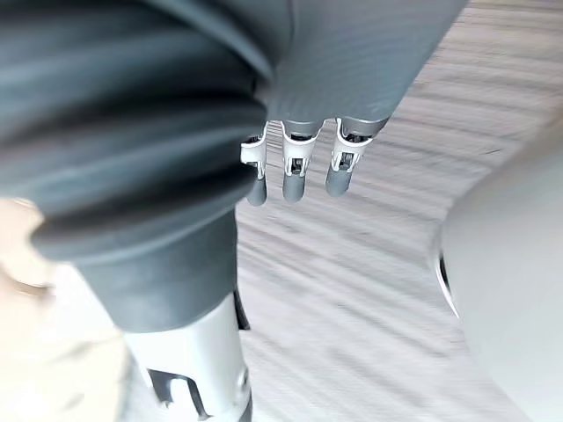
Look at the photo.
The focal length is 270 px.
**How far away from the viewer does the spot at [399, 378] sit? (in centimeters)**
57.8

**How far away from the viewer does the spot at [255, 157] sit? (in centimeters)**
15.4

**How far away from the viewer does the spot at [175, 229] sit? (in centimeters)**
5.5

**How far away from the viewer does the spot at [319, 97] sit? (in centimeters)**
8.3

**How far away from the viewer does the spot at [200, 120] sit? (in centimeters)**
5.1

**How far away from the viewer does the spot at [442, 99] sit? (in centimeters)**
50.4

